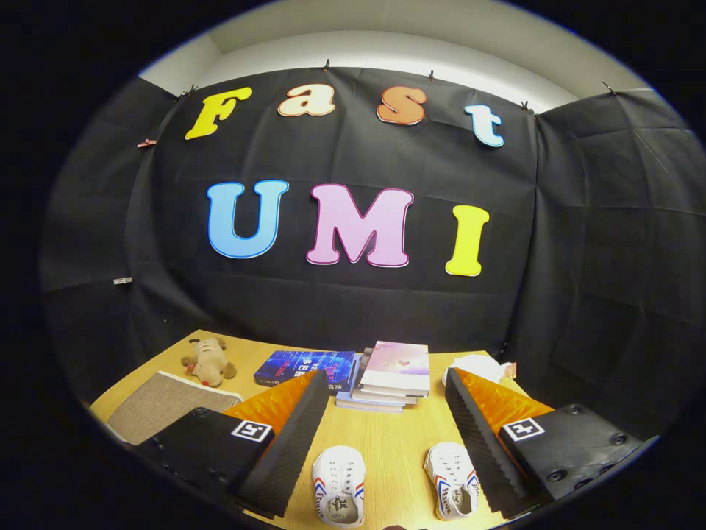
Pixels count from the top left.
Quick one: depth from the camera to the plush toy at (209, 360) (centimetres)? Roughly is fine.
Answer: 56
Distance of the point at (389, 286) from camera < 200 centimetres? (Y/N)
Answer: Y
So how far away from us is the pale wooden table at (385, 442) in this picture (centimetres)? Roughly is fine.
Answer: 37
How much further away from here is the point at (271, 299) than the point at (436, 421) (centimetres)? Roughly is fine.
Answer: 46
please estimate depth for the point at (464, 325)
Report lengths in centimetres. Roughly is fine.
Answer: 89
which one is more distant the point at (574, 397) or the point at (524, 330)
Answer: point at (524, 330)
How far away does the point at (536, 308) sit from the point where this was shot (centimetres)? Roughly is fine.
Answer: 82
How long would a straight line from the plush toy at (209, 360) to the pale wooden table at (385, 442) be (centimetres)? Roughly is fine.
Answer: 53
